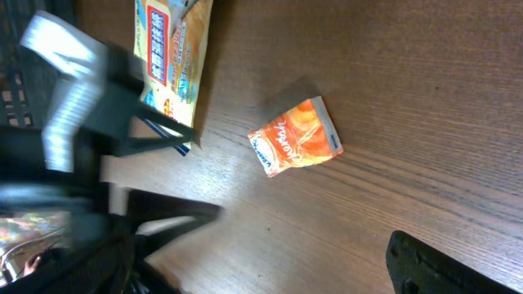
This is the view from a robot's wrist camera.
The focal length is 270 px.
How far should the hand move laterally to line up with the packet at pixel x=297, y=142? (Unit: mm) Use signs: + is right. +31
What advance is still needed to bring the fingertips level with the packet at pixel x=297, y=142? (Unit: mm) 133
